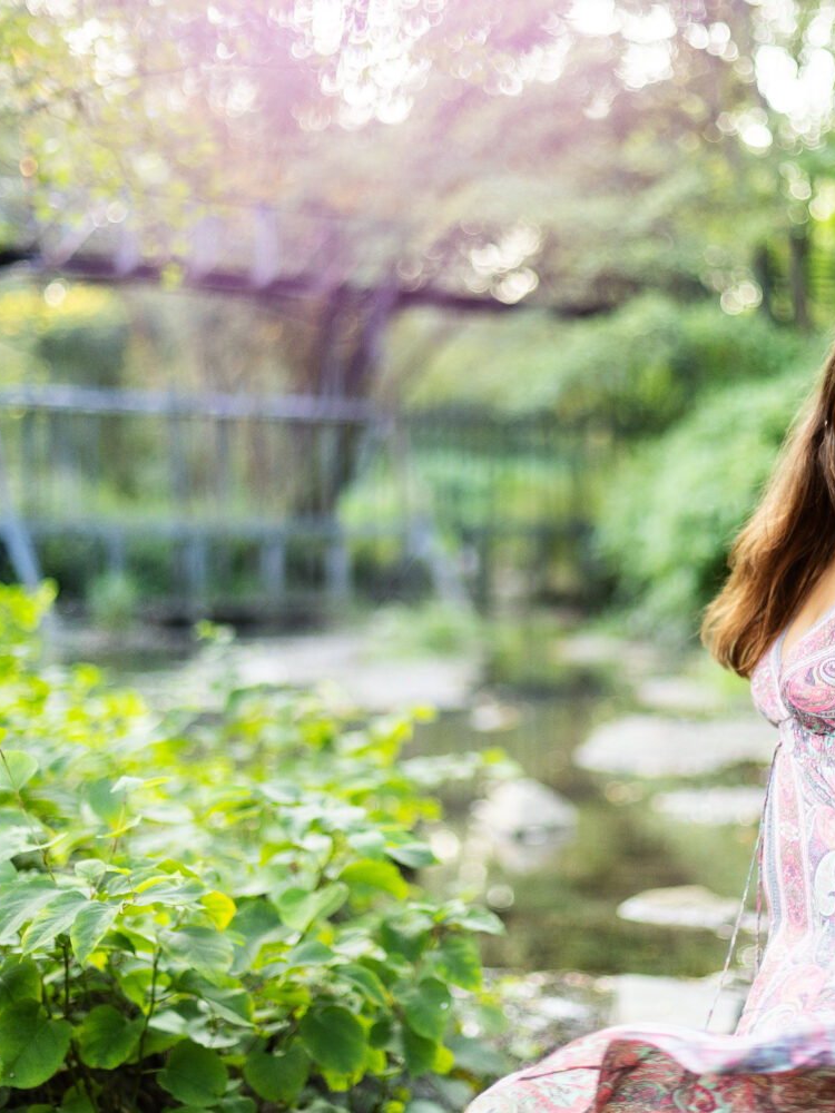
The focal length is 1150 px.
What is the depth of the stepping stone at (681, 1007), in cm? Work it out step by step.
Edge pixels: (597, 980), (746, 993)
True size ≈ 42.3 cm
Size in pixels = √((746 − 597)² + (993 − 980)²) = 150 px
Depth = focal length × true size ÷ size in pixels = 1150 × 42.3 ÷ 150 = 324.3 cm
